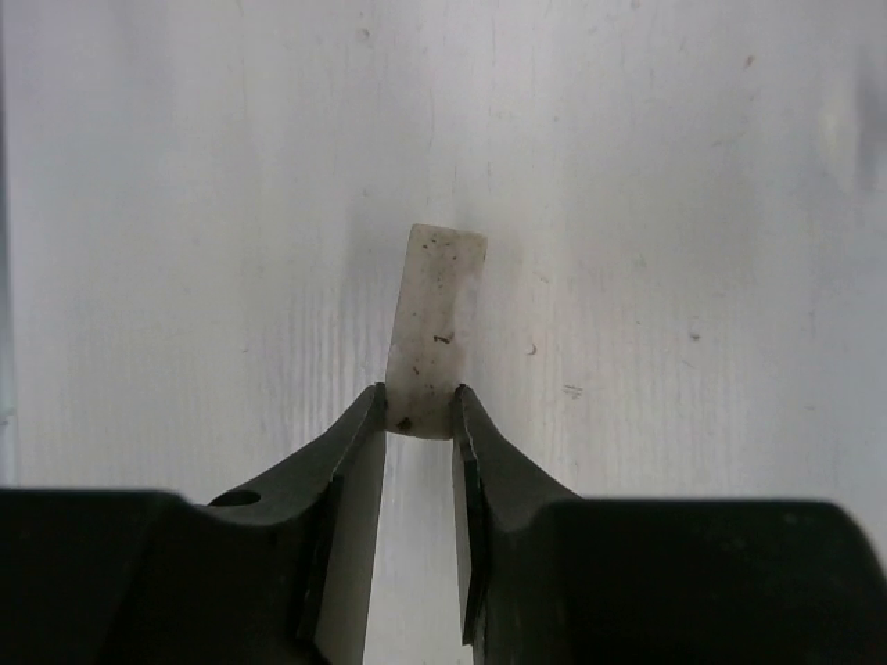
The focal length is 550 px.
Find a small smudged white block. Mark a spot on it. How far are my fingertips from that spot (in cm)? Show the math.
Where the fingertips would meet: at (421, 401), depth ≈ 14.9 cm
Small smudged white block: at (441, 326), depth ≈ 14.1 cm
Ahead = object depth - fingertip depth = 14.1 - 14.9 = -0.8 cm
Right of the fingertips ≈ 0.6 cm
Down from the fingertips ≈ -2.0 cm
Straight-line distance = sqrt(ahead^2 + right^2 + down^2) = sqrt((-0.8)^2 + 0.6^2 + (-2.0)^2) = 2.2 cm
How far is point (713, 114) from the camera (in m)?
0.187
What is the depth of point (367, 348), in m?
0.194
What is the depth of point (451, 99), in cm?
19.1
